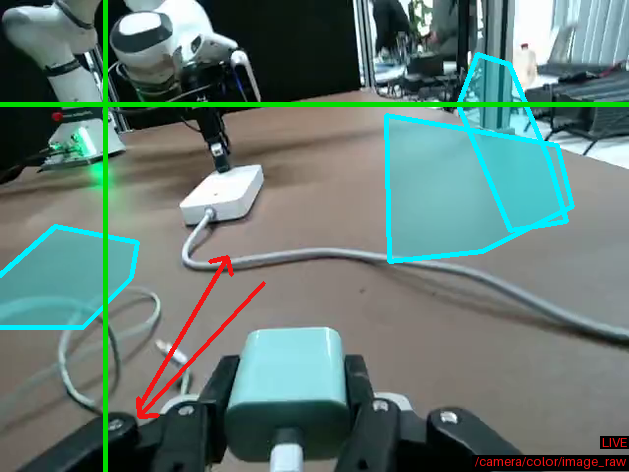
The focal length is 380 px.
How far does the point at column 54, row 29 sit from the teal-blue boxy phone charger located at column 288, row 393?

approx. 121.7 cm

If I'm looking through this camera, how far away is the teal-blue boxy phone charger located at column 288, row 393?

approx. 12.2 cm

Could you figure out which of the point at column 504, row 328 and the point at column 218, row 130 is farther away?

the point at column 218, row 130

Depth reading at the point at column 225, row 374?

approx. 13.4 cm

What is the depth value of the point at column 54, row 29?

approx. 96.4 cm

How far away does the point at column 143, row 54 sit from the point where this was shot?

approx. 63.1 cm

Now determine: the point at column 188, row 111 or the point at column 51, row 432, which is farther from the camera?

the point at column 188, row 111

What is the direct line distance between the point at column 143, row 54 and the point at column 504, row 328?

approx. 67.1 cm

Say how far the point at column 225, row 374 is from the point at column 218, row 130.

approx. 56.3 cm

